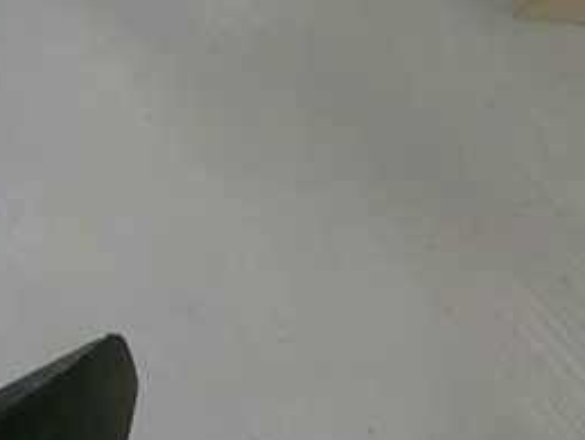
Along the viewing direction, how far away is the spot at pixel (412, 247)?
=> 31.6 cm from the camera.
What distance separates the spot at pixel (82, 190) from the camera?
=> Estimated at 35.7 cm.
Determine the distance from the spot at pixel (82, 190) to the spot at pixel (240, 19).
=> I'd say 9.1 cm.
